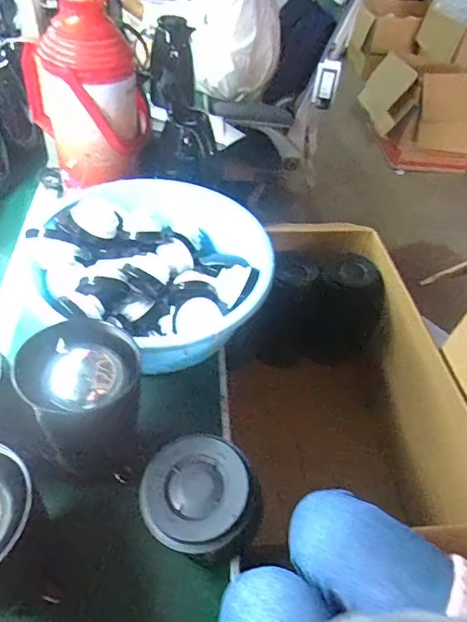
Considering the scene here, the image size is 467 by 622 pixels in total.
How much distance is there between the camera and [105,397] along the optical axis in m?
0.495

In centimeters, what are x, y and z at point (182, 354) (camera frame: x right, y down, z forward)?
(-6.7, 5.7, 62.1)

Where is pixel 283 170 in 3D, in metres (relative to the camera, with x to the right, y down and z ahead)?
(0.174, -0.488, 1.634)

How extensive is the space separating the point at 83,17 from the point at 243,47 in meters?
0.680

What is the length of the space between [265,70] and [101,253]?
0.973 metres

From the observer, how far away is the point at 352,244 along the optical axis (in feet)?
3.703

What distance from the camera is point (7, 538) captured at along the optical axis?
0.413 meters

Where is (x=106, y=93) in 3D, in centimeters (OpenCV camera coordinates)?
(-20.8, -35.8, 77.1)

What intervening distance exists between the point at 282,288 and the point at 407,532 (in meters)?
0.707

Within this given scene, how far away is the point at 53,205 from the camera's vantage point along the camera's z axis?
1.008 meters

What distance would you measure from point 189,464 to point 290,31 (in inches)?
70.32

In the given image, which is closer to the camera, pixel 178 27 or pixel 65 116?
pixel 65 116

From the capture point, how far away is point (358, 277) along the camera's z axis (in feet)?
3.697

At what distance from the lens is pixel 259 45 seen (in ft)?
4.214

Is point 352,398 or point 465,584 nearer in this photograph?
point 465,584

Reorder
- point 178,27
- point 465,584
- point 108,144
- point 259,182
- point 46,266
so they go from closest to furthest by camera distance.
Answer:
point 465,584
point 46,266
point 108,144
point 178,27
point 259,182

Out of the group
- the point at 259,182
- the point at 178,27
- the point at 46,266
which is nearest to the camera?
the point at 46,266

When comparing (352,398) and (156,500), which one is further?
(352,398)

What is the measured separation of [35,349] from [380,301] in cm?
85.9

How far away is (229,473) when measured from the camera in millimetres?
510

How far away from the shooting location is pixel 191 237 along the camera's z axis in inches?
33.33

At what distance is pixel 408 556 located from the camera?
464mm

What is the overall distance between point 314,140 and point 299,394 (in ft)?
3.592
